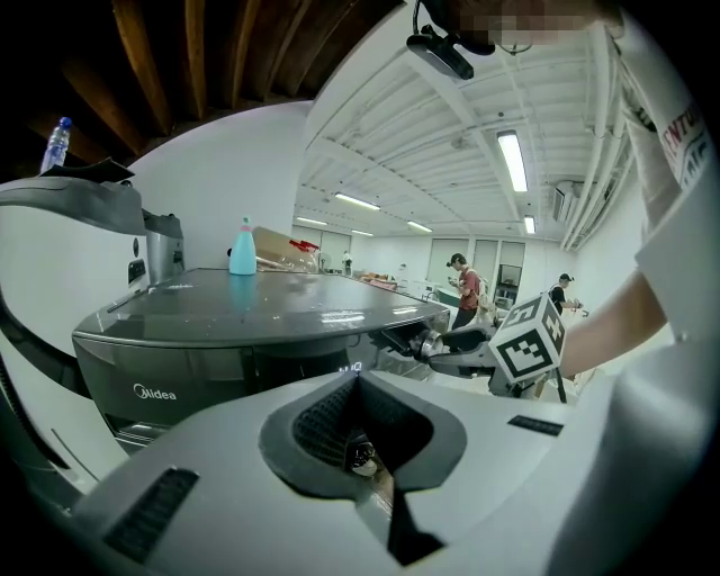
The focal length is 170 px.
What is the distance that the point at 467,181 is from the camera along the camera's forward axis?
7.892 feet

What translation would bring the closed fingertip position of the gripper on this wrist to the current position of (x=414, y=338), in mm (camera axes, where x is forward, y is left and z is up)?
(160, -86, -29)

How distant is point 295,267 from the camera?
36.35 inches

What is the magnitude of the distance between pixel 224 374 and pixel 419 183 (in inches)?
150.46

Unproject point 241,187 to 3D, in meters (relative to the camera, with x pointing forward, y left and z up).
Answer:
(1.132, 0.980, 0.852)

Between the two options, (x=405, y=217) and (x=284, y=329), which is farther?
(x=405, y=217)

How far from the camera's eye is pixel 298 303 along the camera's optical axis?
257mm

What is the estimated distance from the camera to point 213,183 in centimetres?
96.4

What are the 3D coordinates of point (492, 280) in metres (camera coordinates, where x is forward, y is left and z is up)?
(4.405, -4.076, 0.247)

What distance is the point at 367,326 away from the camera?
201mm

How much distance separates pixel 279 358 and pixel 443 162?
3.10 m

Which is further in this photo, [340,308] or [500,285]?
[500,285]

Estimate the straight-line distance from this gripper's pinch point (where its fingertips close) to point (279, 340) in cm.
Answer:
8.4

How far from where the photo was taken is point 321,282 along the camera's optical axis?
496 mm

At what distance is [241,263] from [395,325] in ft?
1.52

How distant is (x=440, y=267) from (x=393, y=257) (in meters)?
1.53

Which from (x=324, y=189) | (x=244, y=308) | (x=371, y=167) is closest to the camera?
(x=244, y=308)

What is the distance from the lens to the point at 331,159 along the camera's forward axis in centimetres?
246.1

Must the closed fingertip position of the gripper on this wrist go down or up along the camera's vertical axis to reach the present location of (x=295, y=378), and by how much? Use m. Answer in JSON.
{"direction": "down", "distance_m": 0.036}

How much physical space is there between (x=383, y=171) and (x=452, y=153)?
3.988ft

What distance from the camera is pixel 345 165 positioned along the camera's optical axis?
2.65m

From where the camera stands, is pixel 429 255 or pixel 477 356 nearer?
pixel 477 356

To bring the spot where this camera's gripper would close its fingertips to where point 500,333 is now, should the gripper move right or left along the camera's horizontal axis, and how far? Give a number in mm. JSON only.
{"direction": "right", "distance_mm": 163}

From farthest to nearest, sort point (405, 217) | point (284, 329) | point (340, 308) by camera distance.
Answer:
point (405, 217) → point (340, 308) → point (284, 329)

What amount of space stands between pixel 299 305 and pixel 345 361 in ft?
0.37

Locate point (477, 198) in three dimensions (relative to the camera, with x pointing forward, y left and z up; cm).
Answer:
(284.2, -245.3, 186.4)

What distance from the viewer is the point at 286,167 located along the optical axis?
136.6 cm
